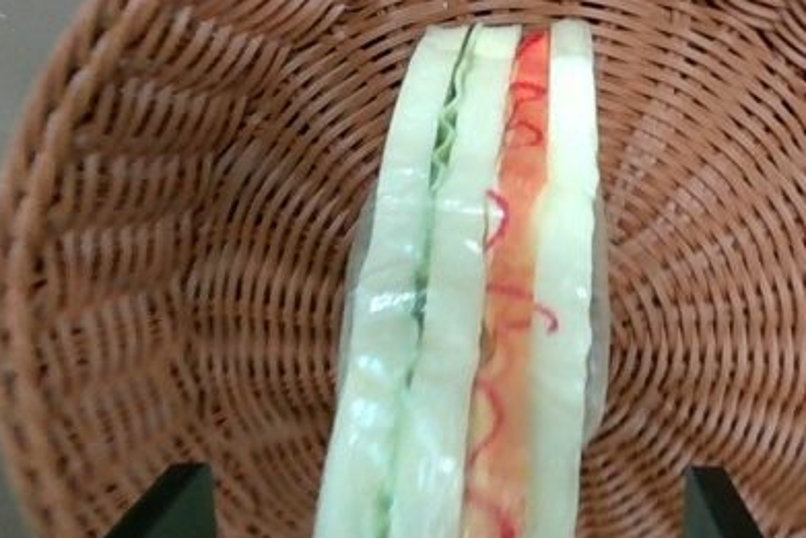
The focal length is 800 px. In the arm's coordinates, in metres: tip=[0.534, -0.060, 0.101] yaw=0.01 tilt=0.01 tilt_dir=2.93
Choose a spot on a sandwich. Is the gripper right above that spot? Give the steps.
Sandwich: at (466, 355)
Spot straight below the gripper: (455, 479)
Gap right in the picture ≈ 0.003 m
Gap up in the picture ≈ 0.027 m
Picture right, in the arm's axes = (cos(yaw), sin(yaw)) = (cos(0.01), sin(0.01)) = (1.000, 0.010)
Picture up, in the arm's axes = (-sin(yaw), cos(yaw)) = (-0.010, 1.000)
Move = gap right × picture right + gap up × picture up = 0.003 × (1.000, 0.010) + 0.027 × (-0.010, 1.000) = (0.003, 0.027) m
New position = tip + move = (0.534, -0.060) + (0.003, 0.027) = (0.537, -0.033) m
Distance to move = √(0.003² + 0.027²) = 0.027 m
Lined up (within 0.02 m)? 0.027 ≥ 0.02, so no
